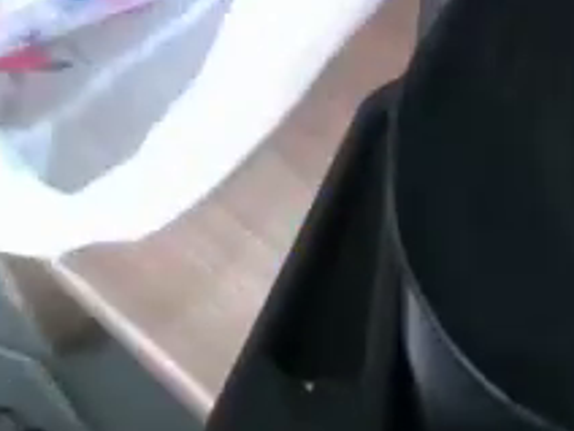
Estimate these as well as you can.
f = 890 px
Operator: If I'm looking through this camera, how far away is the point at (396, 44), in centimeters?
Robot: 62 centimeters
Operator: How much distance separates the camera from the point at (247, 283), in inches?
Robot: 21 inches
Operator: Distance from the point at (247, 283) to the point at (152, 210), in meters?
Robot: 0.07 meters
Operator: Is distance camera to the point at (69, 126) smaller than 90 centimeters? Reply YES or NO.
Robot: YES
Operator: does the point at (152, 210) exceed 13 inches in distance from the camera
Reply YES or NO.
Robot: YES
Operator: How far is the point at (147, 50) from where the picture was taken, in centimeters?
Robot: 62 centimeters
